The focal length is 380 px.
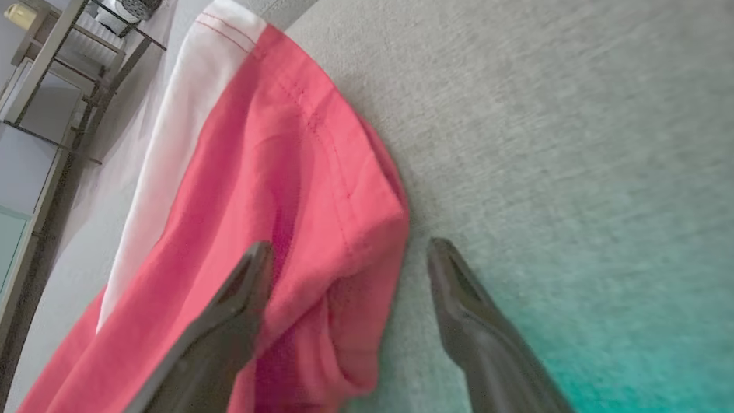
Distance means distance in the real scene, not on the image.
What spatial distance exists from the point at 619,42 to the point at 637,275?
6.4cm

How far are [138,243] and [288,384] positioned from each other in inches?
4.06

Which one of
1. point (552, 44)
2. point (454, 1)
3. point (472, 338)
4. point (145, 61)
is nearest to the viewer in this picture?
point (472, 338)

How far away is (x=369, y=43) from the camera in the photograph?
18.3 centimetres

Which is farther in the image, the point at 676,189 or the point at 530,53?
the point at 530,53

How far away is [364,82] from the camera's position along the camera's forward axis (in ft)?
0.559

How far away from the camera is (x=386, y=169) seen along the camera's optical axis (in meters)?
0.129

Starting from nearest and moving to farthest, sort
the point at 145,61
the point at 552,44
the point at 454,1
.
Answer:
the point at 552,44 → the point at 454,1 → the point at 145,61

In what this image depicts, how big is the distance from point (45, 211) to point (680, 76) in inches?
106.68

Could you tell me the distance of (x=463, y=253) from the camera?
0.359ft

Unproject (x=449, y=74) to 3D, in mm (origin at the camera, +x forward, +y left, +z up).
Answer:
(139, -29, 47)

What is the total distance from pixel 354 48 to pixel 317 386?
0.502 ft

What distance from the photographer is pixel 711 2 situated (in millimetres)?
96

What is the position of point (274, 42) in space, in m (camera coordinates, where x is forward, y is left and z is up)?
(0.165, 0.040, 0.071)

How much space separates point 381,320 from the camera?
0.115 meters

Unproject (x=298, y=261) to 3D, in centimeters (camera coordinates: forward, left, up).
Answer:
(11.9, 2.1, -1.7)

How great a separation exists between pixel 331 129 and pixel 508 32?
0.069m

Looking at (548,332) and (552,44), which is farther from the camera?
(552,44)

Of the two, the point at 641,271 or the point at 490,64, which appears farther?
the point at 490,64

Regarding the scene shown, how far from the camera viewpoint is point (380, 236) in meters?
0.114

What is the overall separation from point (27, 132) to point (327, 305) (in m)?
2.773

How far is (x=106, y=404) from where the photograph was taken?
15.6 cm

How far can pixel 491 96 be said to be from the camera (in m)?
0.125
